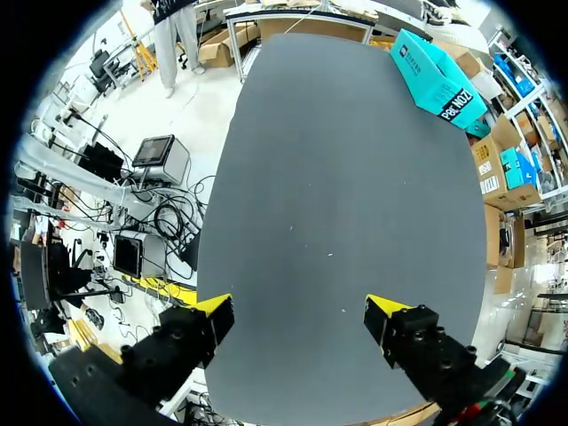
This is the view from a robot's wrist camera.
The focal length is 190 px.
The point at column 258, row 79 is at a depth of 34.9 cm.
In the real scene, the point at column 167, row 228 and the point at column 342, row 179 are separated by 104.2 cm, point to point.
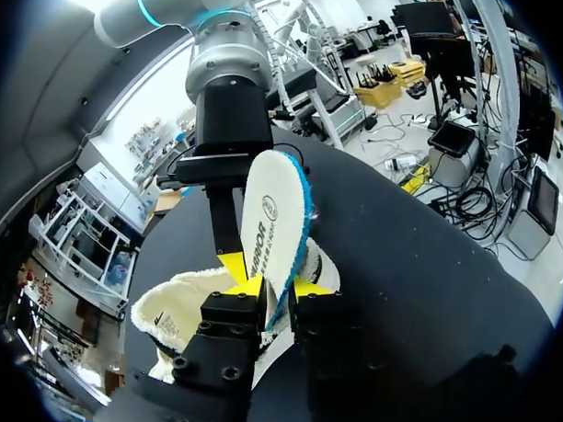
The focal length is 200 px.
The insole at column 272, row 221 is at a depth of 9.2 cm.
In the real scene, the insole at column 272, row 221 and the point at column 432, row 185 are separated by 110.3 cm, point to point.
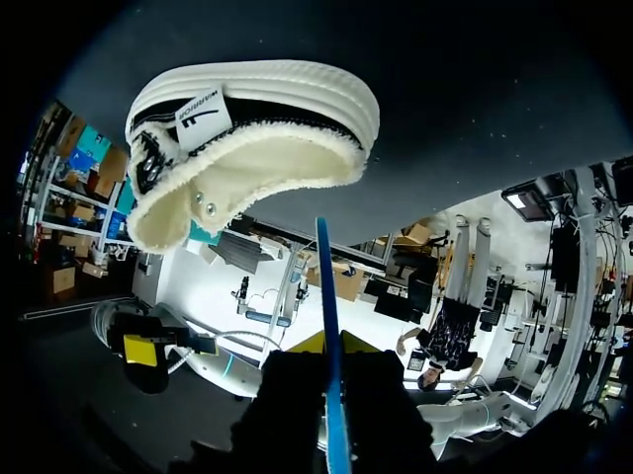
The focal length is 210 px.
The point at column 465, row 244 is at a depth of 162.9 cm.
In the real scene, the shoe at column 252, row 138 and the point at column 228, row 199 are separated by 7.9 cm, point to point.
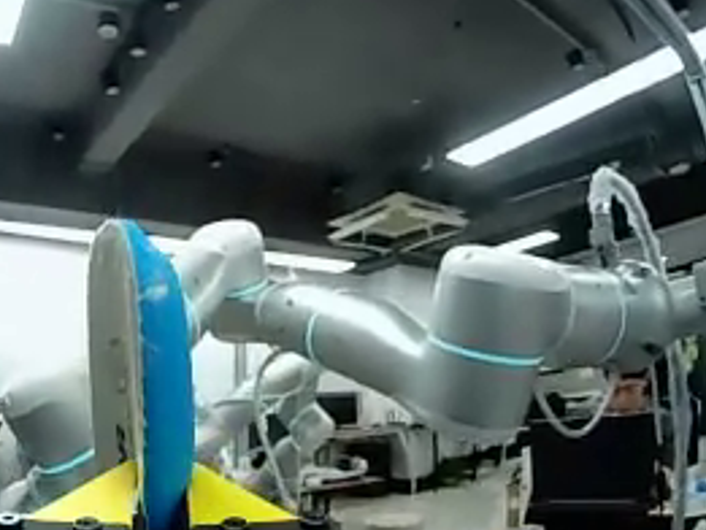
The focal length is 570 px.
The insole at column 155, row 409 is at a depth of 9.6 cm.
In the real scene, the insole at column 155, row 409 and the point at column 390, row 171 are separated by 560.5 cm, point to point.
